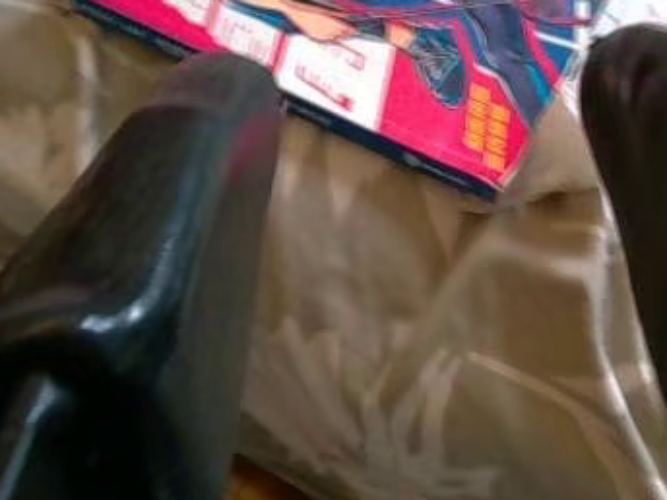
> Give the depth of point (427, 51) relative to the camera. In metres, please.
approx. 0.303 m
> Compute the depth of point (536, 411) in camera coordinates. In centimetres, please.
approx. 27.2 cm
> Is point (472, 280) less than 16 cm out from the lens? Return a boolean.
false
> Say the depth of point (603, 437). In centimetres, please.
approx. 26.4 cm
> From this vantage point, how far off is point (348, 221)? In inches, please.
approx. 11.7 in
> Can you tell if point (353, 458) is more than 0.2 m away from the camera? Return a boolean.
true
